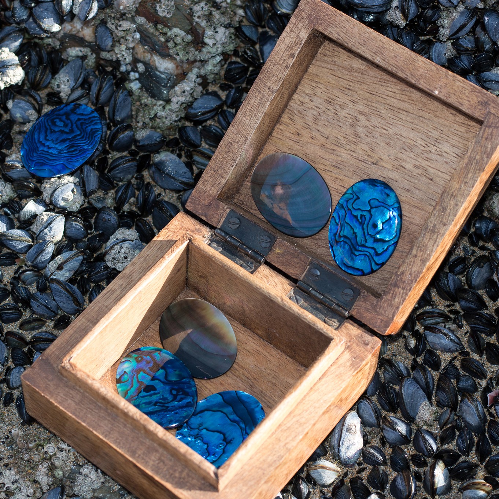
Give the depth of the blue paua shell @ (365, 226) relative to the camera. Roughly is fine.
Answer: 39 centimeters
So how far away from us is the spot at (329, 275) in this picture? Roughly is fine.
Answer: 40 centimeters
Report the depth value at the metal hinge @ (242, 241). Roughly is fine.
Answer: 40 centimeters
The blue paua shell @ (365, 226) and the metal hinge @ (242, 241): distance? Roughly is fine.
Answer: 5 centimeters
How far away from the viewer does the spot at (437, 421) sit? Roughly is fine.
Answer: 41 centimeters
